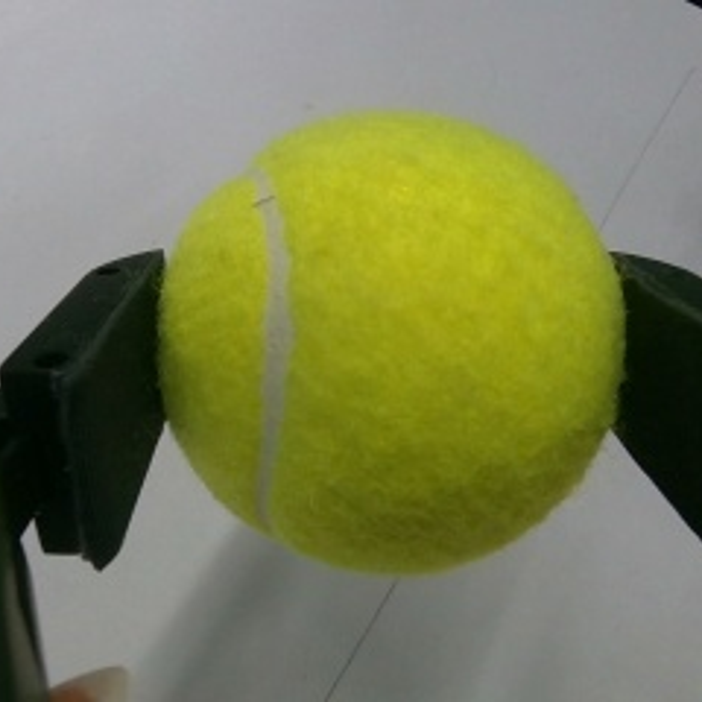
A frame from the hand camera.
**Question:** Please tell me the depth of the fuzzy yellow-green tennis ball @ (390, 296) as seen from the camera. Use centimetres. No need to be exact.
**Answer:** 8 cm.

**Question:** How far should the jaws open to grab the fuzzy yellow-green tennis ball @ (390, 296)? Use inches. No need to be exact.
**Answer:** 3 in.

